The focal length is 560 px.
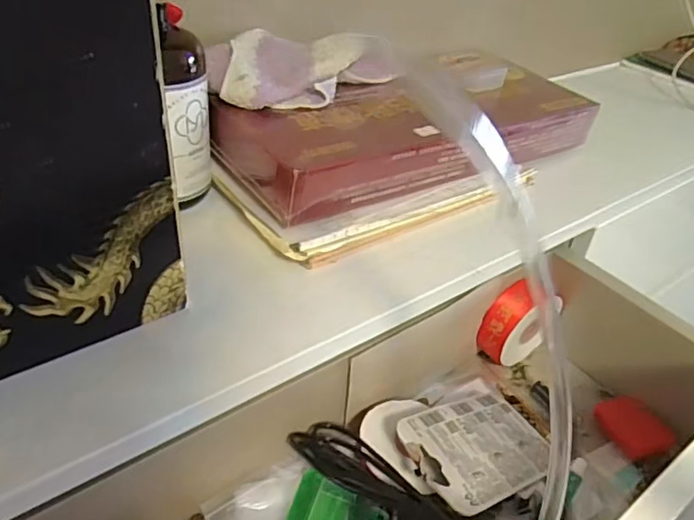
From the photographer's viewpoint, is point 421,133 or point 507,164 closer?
point 421,133

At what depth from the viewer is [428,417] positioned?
16.27 inches

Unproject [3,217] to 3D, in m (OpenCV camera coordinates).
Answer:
(-0.156, -0.020, 0.263)

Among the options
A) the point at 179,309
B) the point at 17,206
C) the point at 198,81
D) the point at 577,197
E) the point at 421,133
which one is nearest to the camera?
the point at 17,206

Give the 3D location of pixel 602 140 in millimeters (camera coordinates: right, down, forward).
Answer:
(402, -189, 869)

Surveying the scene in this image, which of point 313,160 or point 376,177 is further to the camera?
point 376,177

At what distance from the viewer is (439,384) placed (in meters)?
0.498

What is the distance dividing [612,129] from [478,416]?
62.0cm

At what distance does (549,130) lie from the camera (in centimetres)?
52.4

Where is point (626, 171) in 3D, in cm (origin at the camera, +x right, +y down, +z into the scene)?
(44.2, -14.0, 87.2)

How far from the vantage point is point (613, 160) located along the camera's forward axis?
2.874 feet

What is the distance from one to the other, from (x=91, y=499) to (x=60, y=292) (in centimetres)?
12.5

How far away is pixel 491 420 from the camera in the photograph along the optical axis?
432mm

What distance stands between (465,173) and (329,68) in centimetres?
14.6

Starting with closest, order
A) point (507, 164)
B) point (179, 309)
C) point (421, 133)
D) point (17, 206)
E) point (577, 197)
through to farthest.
1. point (17, 206)
2. point (179, 309)
3. point (421, 133)
4. point (507, 164)
5. point (577, 197)

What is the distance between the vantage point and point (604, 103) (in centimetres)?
84.6

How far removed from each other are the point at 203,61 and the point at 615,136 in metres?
0.693

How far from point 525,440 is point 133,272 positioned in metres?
0.306

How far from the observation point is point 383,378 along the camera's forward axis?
43.9cm

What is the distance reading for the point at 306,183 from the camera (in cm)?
38.0

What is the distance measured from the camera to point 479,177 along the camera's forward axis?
491 millimetres

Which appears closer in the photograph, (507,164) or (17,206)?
(17,206)

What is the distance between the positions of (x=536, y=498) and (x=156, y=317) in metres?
0.288
